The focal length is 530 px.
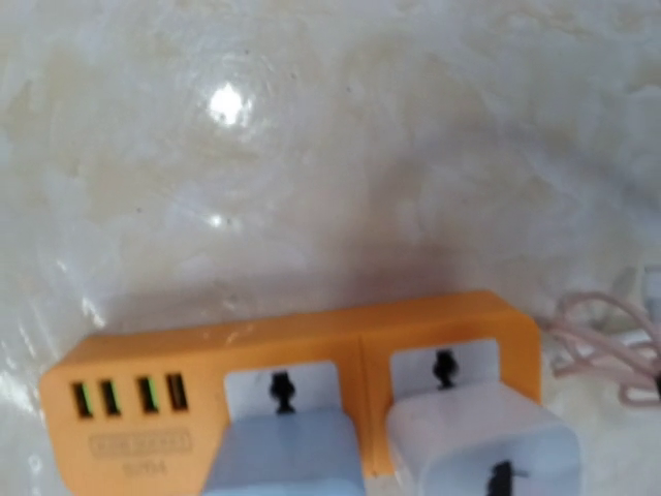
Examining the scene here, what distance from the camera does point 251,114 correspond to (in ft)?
0.57

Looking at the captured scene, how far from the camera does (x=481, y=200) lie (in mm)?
180

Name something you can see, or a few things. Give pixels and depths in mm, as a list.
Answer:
- blue plug [284, 455]: 130 mm
- white plug [480, 444]: 119 mm

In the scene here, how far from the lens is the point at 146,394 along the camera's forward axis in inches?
6.08

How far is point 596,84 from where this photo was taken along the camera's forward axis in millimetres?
177

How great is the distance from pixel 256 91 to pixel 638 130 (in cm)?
14.2

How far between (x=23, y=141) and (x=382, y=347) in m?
0.14

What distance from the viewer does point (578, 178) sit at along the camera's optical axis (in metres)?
0.18

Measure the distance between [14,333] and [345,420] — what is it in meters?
0.13

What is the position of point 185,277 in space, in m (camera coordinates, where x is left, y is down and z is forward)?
(0.049, 0.010, 0.179)

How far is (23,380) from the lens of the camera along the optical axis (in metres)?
0.18

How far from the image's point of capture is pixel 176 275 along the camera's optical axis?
0.18 metres

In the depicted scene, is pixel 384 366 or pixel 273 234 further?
pixel 273 234

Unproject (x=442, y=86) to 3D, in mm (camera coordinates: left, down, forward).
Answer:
(-40, -56, 175)

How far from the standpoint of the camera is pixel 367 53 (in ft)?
0.57

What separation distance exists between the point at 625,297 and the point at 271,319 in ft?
0.44
